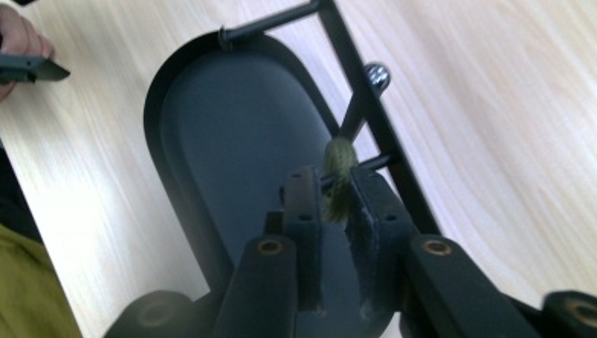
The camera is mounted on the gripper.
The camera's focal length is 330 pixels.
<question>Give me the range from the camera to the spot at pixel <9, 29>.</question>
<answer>About 275 millimeters.</answer>
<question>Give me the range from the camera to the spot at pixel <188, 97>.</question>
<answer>About 315 millimeters.</answer>
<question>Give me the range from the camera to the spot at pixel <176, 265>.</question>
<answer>About 296 millimeters.</answer>
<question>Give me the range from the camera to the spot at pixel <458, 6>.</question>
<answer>About 318 millimeters.</answer>
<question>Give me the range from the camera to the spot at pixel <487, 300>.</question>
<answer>About 53 millimeters.</answer>
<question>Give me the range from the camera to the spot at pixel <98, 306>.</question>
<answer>About 293 millimeters.</answer>
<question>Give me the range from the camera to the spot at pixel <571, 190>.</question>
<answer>About 293 millimeters.</answer>
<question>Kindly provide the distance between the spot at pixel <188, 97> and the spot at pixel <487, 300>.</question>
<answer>About 307 millimeters.</answer>
